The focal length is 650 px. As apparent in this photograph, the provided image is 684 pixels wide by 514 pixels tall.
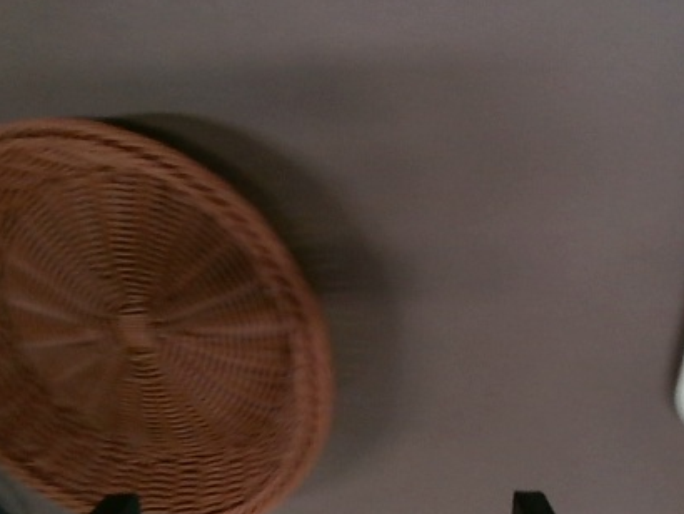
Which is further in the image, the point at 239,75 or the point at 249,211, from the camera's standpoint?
the point at 239,75

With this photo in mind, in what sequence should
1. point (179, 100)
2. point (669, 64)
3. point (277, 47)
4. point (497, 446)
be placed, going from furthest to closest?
point (497, 446)
point (179, 100)
point (277, 47)
point (669, 64)

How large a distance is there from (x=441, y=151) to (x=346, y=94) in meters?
0.063

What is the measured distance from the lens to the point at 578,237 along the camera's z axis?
0.367 m

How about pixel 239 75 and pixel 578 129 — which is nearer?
pixel 578 129

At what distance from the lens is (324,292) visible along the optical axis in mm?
424

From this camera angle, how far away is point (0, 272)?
1.560 feet

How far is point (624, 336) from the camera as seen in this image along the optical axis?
1.246ft

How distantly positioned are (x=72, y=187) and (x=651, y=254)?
35.9cm

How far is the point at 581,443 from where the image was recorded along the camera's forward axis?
41.4 centimetres

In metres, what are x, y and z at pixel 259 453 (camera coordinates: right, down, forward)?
(-0.056, 0.135, 0.450)

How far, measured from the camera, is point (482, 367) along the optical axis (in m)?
0.413

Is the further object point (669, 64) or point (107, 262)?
point (107, 262)

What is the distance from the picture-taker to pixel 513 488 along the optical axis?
1.448 ft

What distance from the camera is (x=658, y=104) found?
1.080ft

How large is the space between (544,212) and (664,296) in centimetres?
8.8

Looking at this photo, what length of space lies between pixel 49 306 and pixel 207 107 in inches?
7.41

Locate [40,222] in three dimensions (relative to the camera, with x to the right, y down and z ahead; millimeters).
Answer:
(-196, -22, 450)

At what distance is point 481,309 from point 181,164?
0.640ft

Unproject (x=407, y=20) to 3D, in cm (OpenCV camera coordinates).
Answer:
(3.6, -12.7, 35.1)

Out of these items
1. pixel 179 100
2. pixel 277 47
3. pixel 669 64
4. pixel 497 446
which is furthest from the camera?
pixel 497 446

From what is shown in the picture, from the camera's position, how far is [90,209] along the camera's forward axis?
1.426 ft

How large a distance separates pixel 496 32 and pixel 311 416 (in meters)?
0.244
